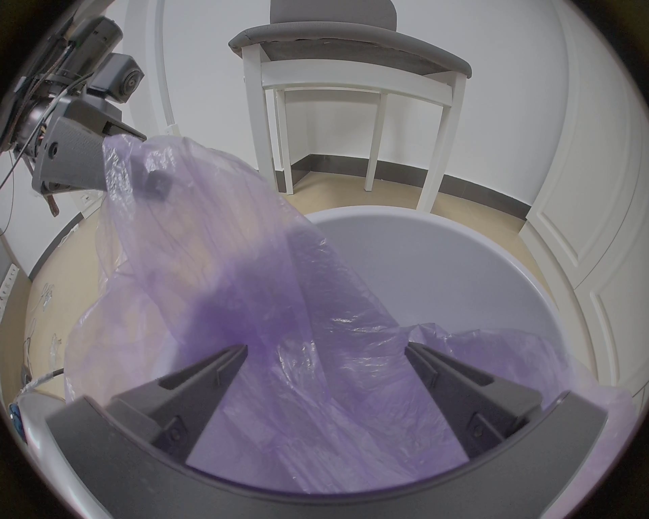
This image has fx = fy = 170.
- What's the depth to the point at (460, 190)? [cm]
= 69.8
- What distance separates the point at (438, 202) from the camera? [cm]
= 67.0
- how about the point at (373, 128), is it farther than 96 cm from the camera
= No.
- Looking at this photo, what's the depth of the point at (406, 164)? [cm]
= 72.0
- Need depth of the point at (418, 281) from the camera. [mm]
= 149
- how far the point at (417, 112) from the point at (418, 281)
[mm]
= 808
